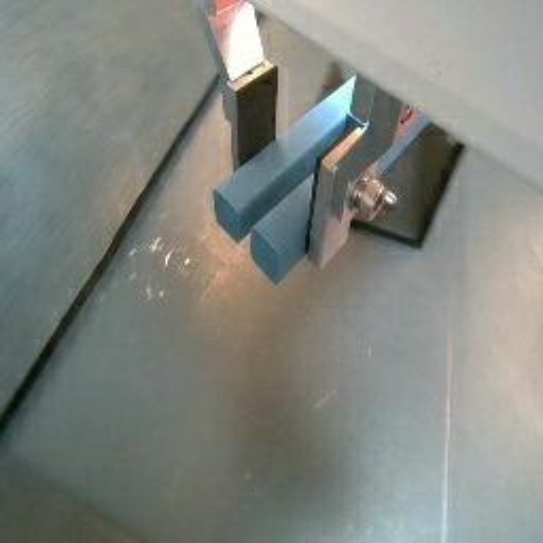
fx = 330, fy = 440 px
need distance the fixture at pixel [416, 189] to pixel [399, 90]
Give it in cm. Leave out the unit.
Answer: 23.6
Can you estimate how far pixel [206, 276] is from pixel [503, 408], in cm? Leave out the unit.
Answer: 20.6
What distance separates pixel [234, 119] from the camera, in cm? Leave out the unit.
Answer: 13.8
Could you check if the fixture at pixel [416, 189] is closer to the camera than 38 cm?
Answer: yes
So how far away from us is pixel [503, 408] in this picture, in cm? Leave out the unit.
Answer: 20.4
